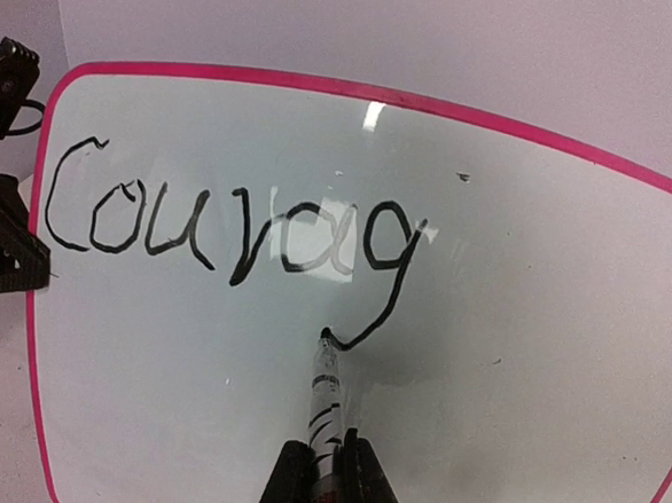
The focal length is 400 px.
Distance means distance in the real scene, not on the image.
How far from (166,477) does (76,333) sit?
0.08 meters

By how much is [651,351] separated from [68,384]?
26.6 centimetres

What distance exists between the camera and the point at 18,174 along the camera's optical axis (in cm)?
55.0

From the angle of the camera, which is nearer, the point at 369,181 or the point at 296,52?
the point at 369,181

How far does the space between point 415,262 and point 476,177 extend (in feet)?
0.12

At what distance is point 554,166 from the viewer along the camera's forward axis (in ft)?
0.40

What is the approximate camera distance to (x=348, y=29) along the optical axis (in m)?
0.42

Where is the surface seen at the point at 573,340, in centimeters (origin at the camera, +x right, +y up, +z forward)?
(8.8, -3.3, 12.6)

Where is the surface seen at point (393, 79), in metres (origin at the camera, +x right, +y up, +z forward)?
(0.070, 0.205, 0.438)

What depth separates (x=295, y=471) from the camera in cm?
7.1

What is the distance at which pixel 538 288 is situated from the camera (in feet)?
0.41

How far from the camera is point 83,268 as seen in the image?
0.15m

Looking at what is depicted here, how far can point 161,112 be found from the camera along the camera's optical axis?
13.7cm

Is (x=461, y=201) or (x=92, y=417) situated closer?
(x=461, y=201)

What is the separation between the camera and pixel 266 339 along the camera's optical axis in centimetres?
14.0

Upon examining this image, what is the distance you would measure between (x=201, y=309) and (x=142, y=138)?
72 mm

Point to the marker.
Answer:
(323, 383)
